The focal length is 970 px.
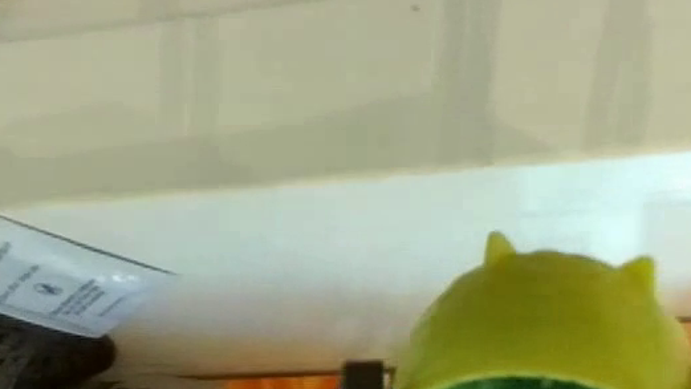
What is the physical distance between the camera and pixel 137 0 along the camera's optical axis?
1.072 feet

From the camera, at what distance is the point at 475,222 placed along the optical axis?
0.903 feet

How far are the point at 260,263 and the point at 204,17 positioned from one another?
76 mm

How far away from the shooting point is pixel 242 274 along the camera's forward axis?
1.029 ft

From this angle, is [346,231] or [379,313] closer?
[346,231]

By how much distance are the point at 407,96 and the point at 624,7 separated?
0.062 m

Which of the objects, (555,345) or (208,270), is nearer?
(555,345)

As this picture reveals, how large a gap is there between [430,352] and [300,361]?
23.4cm

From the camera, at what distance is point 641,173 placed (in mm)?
249

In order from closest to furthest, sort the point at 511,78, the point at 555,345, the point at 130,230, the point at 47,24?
the point at 555,345 < the point at 511,78 < the point at 130,230 < the point at 47,24

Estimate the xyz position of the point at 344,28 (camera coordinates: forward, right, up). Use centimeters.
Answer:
(28.5, 0.0, 4.7)

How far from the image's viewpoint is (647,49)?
0.838 feet

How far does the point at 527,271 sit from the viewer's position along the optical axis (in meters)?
0.157

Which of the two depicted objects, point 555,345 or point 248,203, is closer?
point 555,345

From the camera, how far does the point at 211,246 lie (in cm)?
29.8

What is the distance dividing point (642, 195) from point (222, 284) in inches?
5.44

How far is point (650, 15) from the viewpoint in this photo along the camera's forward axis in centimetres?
26.0

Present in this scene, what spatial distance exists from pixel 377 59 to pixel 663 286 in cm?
11.7

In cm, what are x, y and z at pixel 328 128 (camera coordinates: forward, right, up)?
(26.9, -0.5, 1.8)

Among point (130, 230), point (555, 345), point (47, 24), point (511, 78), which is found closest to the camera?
point (555, 345)

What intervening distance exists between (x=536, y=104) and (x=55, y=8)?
0.568 feet

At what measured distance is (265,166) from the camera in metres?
0.268

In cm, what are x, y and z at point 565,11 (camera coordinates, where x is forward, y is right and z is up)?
(26.8, 6.0, 4.9)
